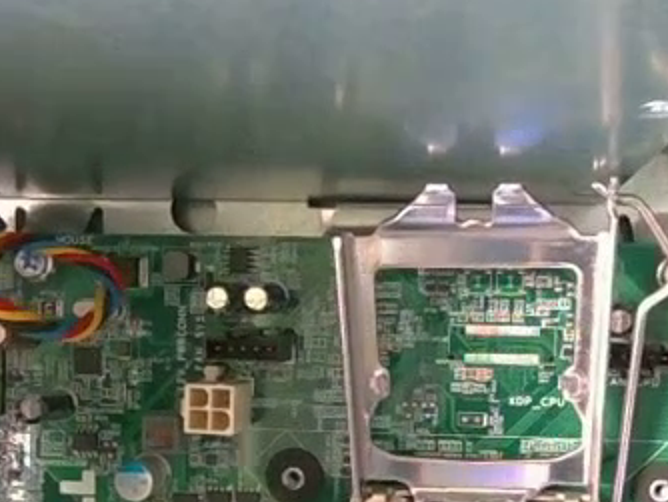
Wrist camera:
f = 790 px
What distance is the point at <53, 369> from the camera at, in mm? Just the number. 171
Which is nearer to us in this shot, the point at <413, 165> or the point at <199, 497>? point at <413, 165>
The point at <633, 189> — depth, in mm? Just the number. 162
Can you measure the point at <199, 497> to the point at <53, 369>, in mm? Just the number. 41
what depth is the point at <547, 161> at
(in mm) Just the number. 119
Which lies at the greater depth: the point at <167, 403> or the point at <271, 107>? point at <167, 403>
